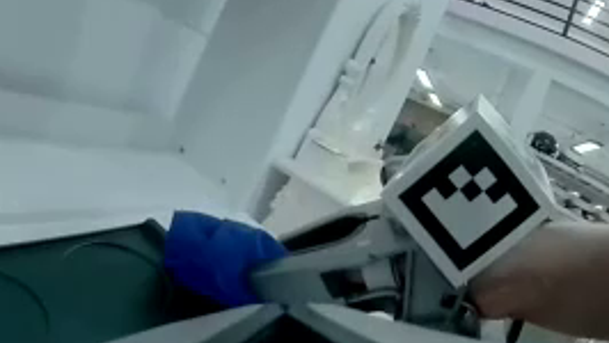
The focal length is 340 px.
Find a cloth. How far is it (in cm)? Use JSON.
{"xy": [214, 254], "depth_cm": 23.0}
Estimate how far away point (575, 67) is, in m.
2.940
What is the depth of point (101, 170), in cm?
49.5
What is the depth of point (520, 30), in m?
3.150
